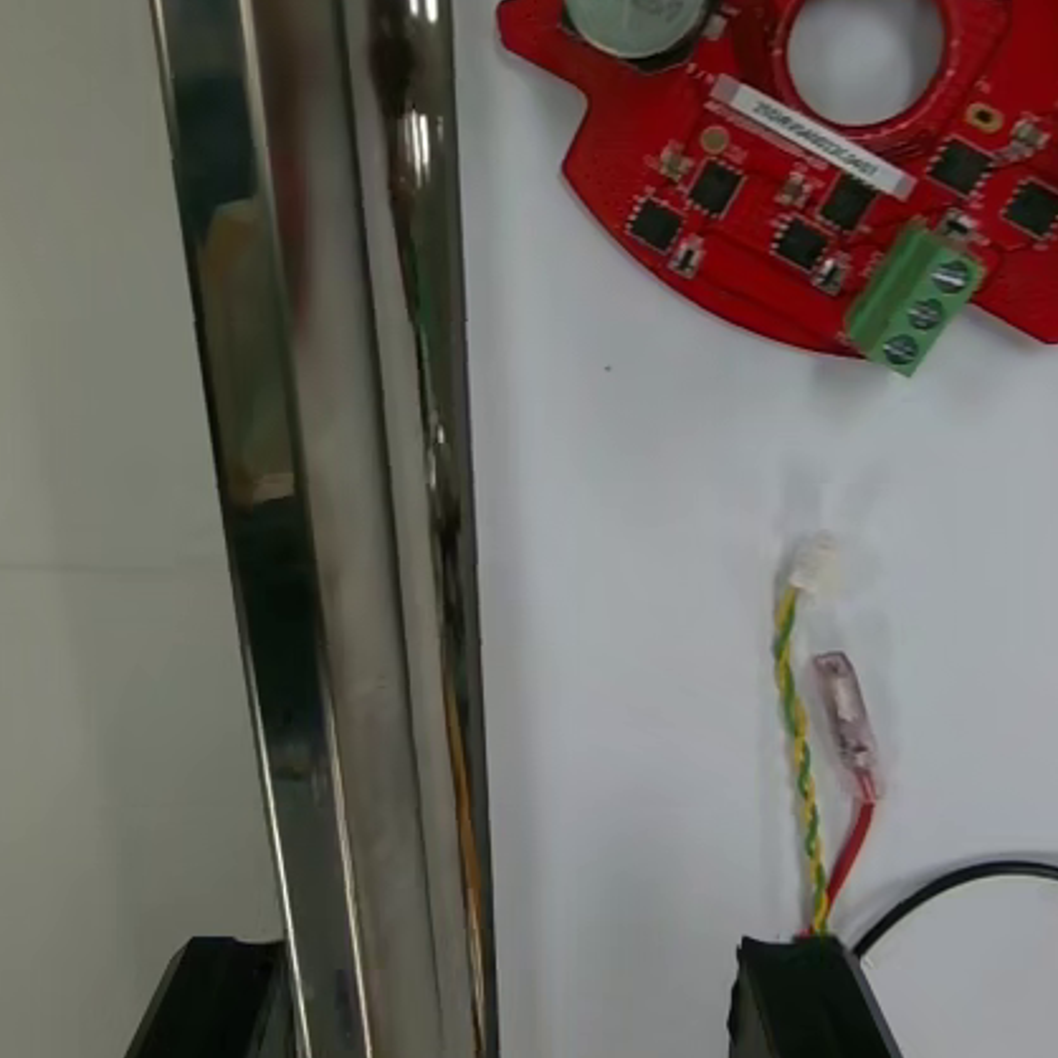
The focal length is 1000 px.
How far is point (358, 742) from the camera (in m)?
0.14
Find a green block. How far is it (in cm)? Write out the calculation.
Pixel: (922, 284)
Endpoints: (872, 361), (950, 243)
Apparent span = sqrt((950 - 872)**2 + (361 - 243)**2) = 141 px
Real span ~ 1.7 cm
Distance from the camera = focal length * real span / apparent span = 1000 * 1.7 / 141 = 12.1 cm
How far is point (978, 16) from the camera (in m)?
0.12
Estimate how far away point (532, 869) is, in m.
0.17
